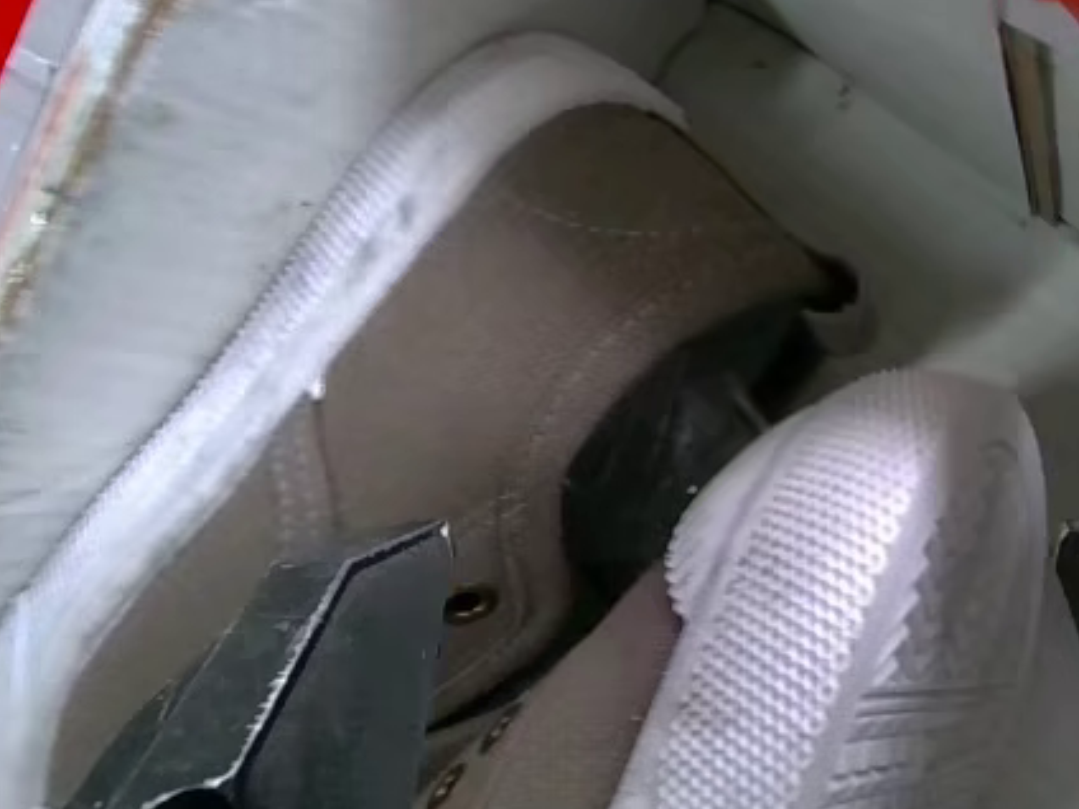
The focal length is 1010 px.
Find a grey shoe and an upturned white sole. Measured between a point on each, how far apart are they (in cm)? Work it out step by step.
Grey shoe: at (464, 415), depth: about 12.6 cm
Upturned white sole: at (858, 622), depth: about 9.1 cm
Difference across the image: about 4.9 cm
Depth difference = 12.6 - 9.1 = 3.5 cm
Straight-line distance = sqrt(difference across the image^2 + depth difference^2) = sqrt(4.9^2 + 3.5^2) = 6.0 cm
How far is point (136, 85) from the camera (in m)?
0.11
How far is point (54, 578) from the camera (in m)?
0.13
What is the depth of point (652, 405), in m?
0.13
